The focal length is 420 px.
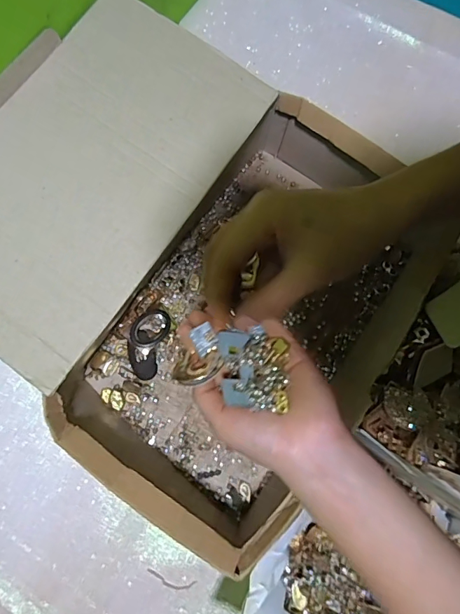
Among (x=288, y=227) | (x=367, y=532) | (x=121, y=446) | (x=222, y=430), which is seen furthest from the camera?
(x=121, y=446)

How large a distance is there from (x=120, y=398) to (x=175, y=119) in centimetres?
26.8

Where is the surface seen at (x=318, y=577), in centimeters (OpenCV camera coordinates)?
(6.7, 20.2, 37.2)

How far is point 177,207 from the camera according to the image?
0.34 m

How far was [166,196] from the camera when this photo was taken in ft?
1.13

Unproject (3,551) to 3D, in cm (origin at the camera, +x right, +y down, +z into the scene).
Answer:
(-20.5, 21.3, 41.8)

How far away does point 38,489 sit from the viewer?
42.5 centimetres

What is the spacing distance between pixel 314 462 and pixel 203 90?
0.30 m

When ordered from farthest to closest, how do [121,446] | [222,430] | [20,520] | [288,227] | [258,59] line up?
[258,59] → [20,520] → [121,446] → [222,430] → [288,227]

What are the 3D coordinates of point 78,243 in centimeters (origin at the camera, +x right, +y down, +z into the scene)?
(-12.5, -5.4, 33.8)

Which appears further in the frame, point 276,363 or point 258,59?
point 258,59

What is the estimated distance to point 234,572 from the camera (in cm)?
31.5

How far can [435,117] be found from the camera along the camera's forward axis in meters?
0.47

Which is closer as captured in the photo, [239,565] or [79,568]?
[239,565]

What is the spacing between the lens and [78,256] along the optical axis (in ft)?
1.11

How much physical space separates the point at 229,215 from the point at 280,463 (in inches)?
10.20

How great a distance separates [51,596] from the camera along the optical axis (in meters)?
0.41

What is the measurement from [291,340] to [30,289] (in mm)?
207

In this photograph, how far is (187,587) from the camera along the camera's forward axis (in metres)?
0.41

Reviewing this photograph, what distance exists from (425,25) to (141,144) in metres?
0.39

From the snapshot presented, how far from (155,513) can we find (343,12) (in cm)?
56.5

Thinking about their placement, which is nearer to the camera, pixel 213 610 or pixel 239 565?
pixel 239 565

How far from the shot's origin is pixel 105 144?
0.34 meters
